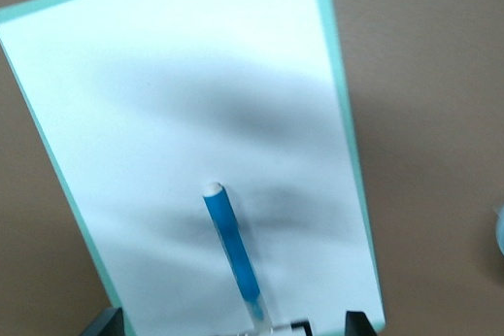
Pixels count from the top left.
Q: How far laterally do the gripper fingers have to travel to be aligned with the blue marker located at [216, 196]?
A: The lateral offset of the blue marker located at [216, 196] from the gripper fingertips is 0.9 in to the left.
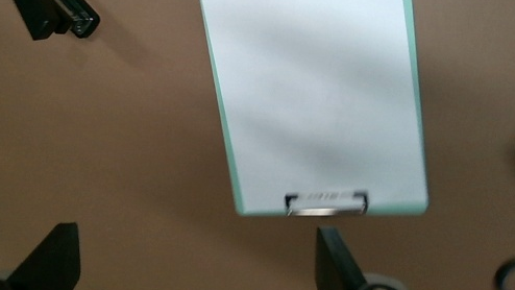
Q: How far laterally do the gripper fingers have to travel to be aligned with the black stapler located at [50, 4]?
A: The lateral offset of the black stapler located at [50, 4] from the gripper fingertips is 7.3 in to the left.
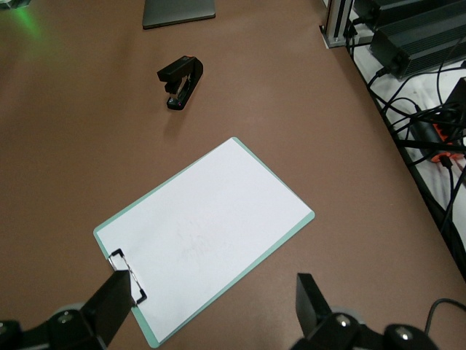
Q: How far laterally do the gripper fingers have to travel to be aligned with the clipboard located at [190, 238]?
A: The lateral offset of the clipboard located at [190, 238] from the gripper fingertips is 2.3 in to the left.
